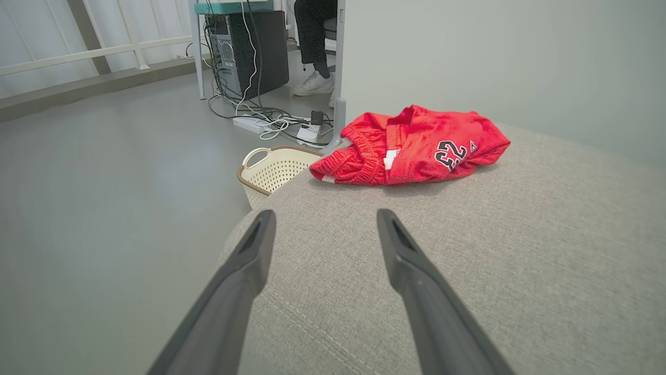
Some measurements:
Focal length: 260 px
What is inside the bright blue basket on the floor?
The basket isn't bright blue but cream-coloured, and its contents can't be made out clearly.
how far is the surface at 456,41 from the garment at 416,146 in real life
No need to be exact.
Approximately 560 millimetres
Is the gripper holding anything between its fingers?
No, nothing is between them.
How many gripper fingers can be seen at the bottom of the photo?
Two gripper fingers can be seen.
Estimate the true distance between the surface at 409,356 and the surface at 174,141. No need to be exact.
Approximately 1432 millimetres
